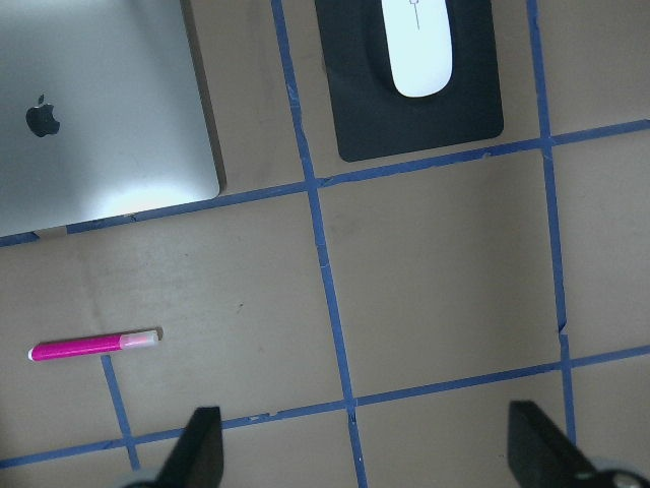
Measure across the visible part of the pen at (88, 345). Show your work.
Actual span ≈ 13.7 cm
Edges: (27, 354), (157, 337)
Span in the image = √((157 − 27)² + (354 − 337)²) = 131 px
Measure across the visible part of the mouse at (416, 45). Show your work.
Actual span ≈ 5.9 cm
Edges: (388, 50), (451, 41)
Span in the image = √((451 − 388)² + (50 − 41)²) = 64 px
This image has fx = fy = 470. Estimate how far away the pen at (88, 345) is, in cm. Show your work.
Depth = focal length × actual span / span in the image = 470 × 13.7 / 131 = 49.2 cm
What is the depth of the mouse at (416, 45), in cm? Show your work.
Depth = focal length × actual span / span in the image = 470 × 5.9 / 64 = 43.3 cm
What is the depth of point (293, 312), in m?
0.498
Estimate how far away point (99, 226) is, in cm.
47.8
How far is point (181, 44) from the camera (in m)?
0.444
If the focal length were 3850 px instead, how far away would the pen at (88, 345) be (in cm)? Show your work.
Depth = focal length × actual span / span in the image = 3850 × 13.7 / 131 = 402.6 cm
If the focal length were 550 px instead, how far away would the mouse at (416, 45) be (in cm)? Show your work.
Depth = focal length × actual span / span in the image = 550 × 5.9 / 64 = 50.7 cm
